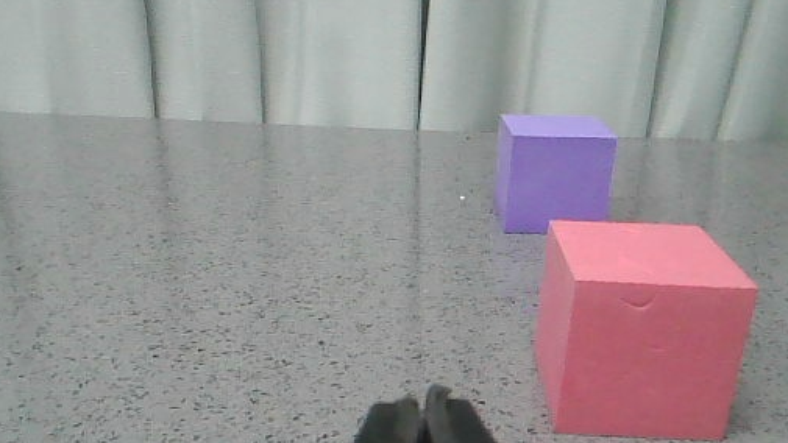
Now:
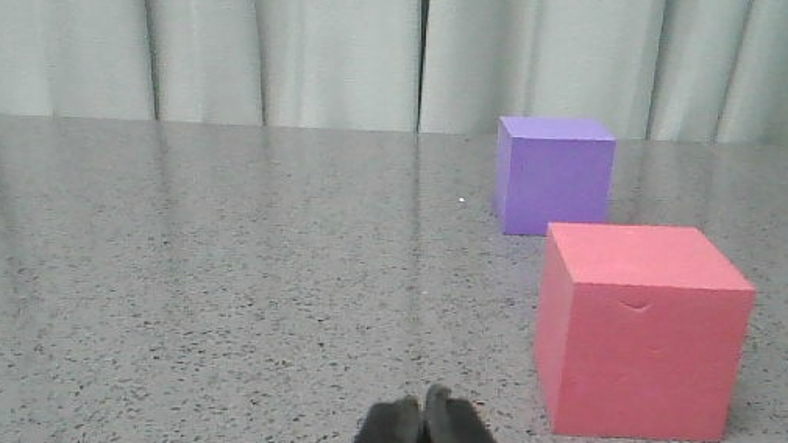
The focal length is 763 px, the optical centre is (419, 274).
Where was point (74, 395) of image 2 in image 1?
[72, 394]
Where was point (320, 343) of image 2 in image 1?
[320, 342]
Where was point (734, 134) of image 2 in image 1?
[735, 132]
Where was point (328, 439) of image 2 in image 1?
[328, 438]
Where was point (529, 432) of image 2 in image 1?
[530, 431]
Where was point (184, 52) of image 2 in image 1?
[184, 49]
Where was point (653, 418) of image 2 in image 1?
[654, 417]
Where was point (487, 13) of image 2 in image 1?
[488, 10]
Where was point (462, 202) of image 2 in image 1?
[463, 199]
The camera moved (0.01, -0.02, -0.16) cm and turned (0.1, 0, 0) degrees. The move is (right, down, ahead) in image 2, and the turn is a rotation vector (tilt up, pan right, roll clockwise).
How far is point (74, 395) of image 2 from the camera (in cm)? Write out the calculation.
In image 1: (72, 394)
Lens distortion: small
Without the rotation = (72, 394) rotated by (-0.1, 0, 0) degrees = (72, 395)
Disparity in x = 72 − 74 = -2 px, too small to triangulate
Depth ≈ 28.4 cm
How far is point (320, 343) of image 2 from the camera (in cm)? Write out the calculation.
In image 1: (320, 342)
Lens distortion: small
Without the rotation = (320, 342) rotated by (-0.1, 0, 0) degrees = (320, 343)
Disparity in x = 320 − 320 = 0 px, too small to triangulate
Depth ≈ 32.6 cm
